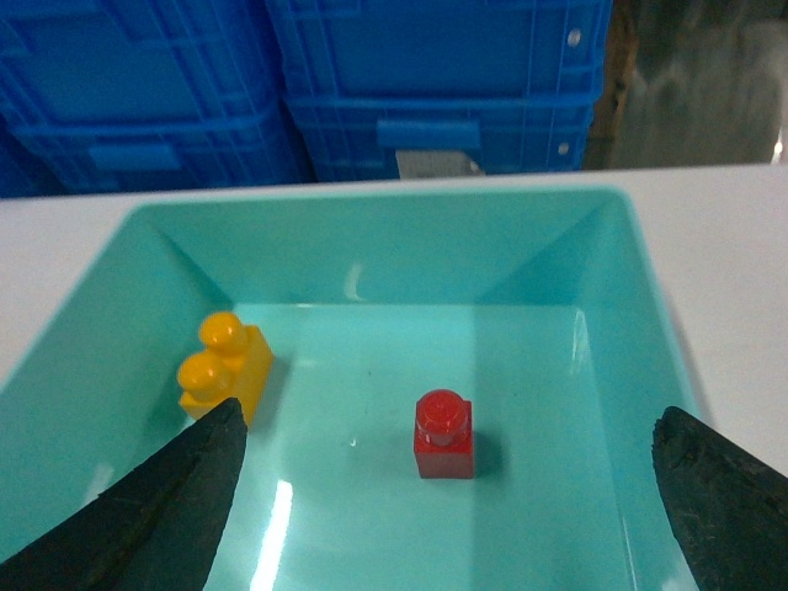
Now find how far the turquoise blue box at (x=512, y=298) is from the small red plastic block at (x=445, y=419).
5.2 inches.
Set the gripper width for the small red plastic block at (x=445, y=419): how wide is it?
1.2 inches.
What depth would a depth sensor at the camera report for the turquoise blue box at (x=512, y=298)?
13.5 inches.
